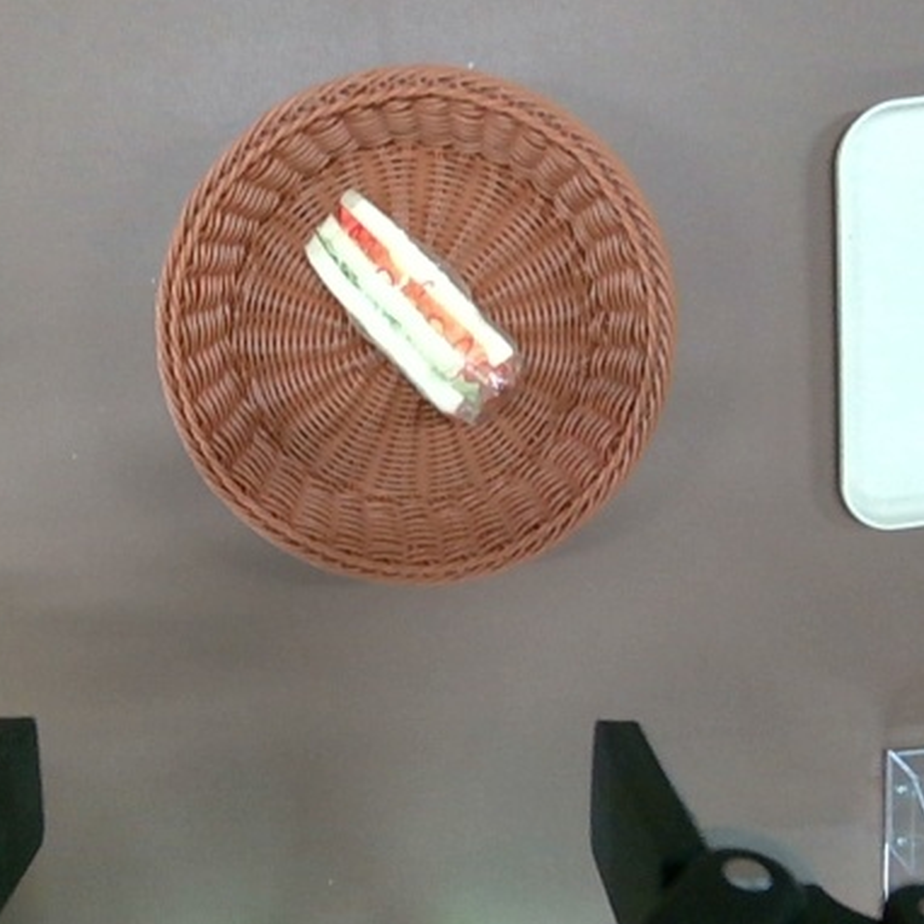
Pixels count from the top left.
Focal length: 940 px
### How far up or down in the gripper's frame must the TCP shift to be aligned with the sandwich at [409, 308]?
up 2.4 inches

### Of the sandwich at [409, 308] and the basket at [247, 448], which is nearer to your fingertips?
sandwich

